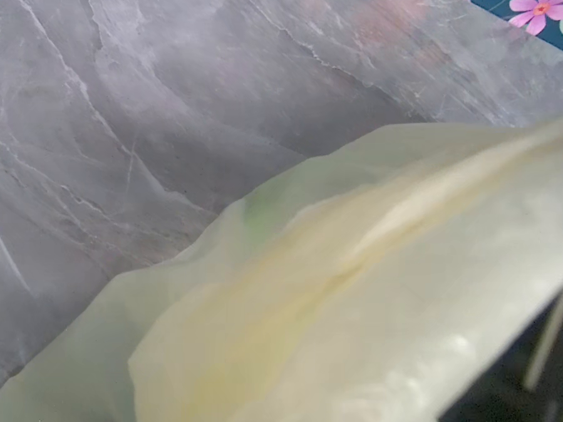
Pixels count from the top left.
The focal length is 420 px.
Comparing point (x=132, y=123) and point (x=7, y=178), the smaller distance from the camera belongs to point (x=7, y=178).
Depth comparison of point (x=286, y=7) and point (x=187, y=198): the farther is point (x=286, y=7).
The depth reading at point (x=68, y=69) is 201 millimeters.
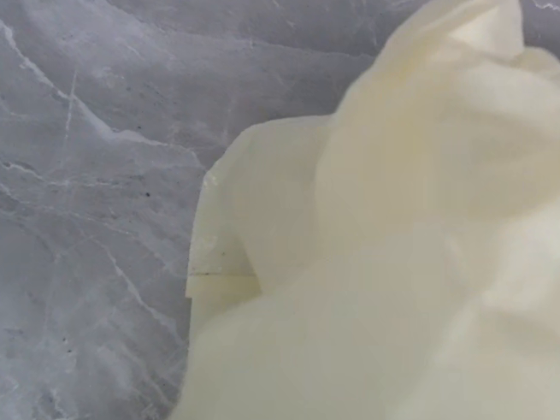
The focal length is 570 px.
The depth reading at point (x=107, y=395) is 244 millimeters.
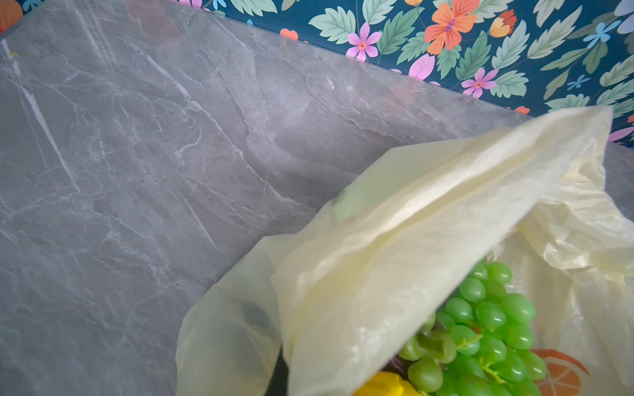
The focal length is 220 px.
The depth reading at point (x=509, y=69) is 408 millimeters.
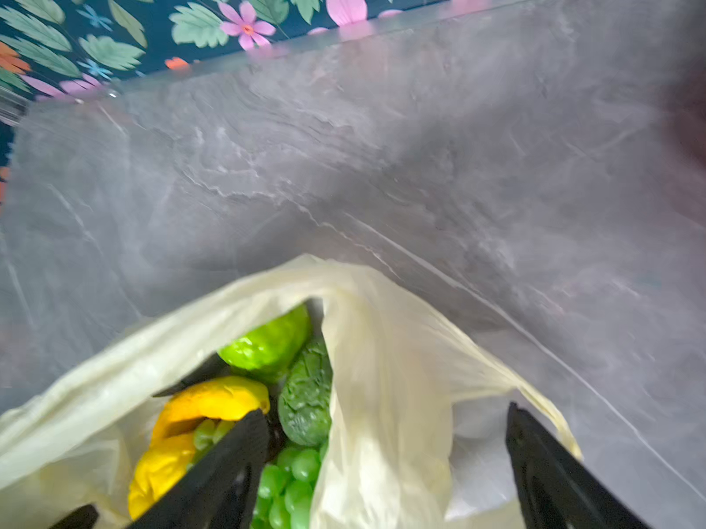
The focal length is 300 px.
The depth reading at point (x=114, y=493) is 281 millimeters.
